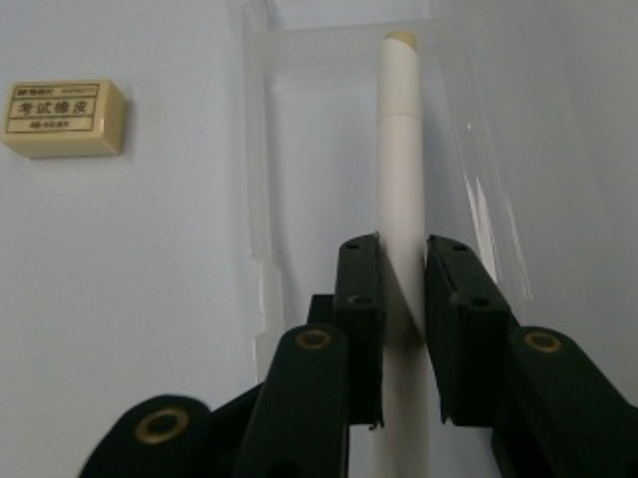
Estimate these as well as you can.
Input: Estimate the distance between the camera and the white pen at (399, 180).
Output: 9.0 cm
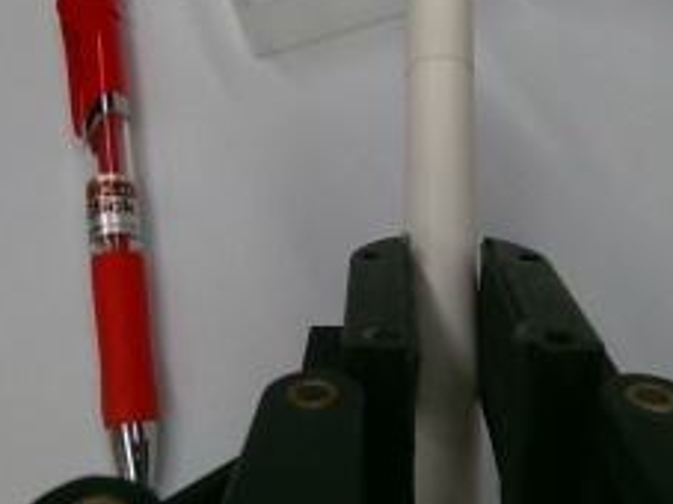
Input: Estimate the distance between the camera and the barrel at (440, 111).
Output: 9.1 cm
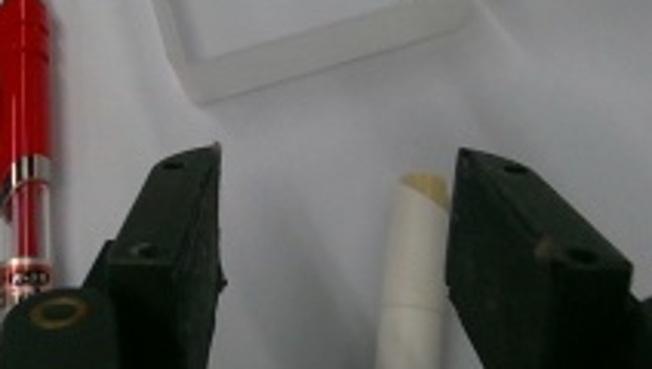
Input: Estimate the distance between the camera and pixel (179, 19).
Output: 16.6 cm
